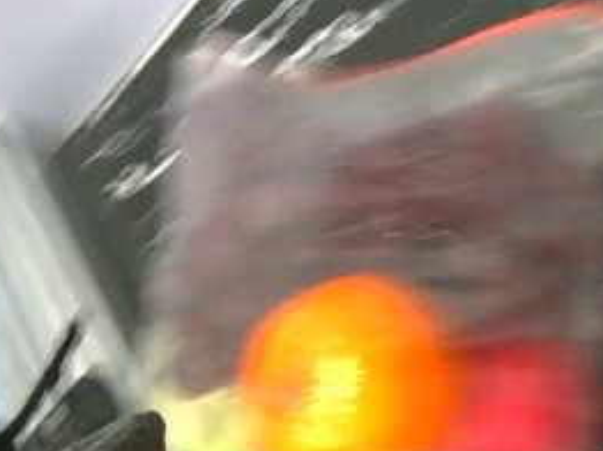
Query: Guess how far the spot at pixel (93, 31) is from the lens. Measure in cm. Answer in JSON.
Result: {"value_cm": 63.3}
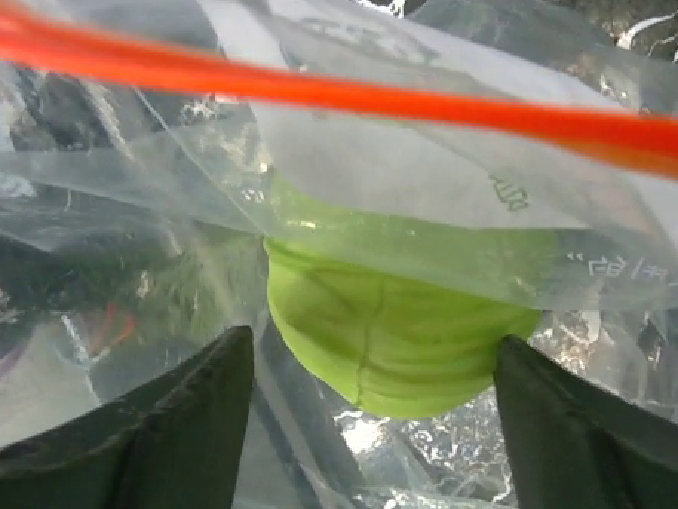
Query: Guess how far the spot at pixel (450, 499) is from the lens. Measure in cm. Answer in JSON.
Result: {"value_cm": 24.7}
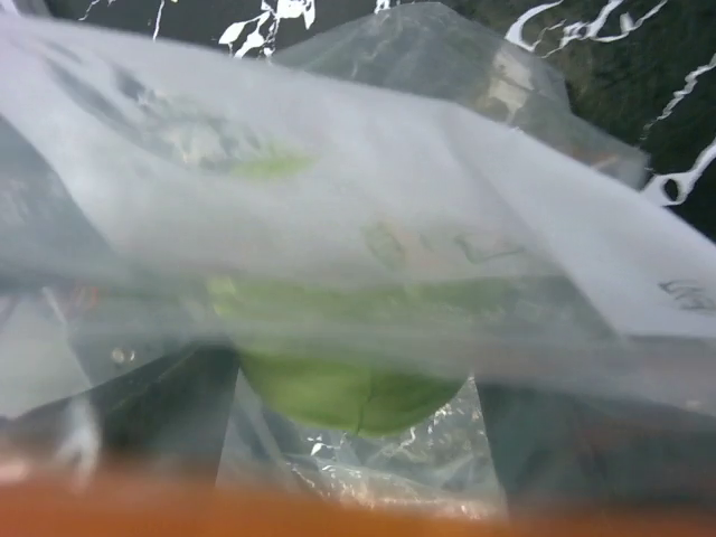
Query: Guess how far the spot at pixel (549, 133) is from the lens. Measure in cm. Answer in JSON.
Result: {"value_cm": 14.9}
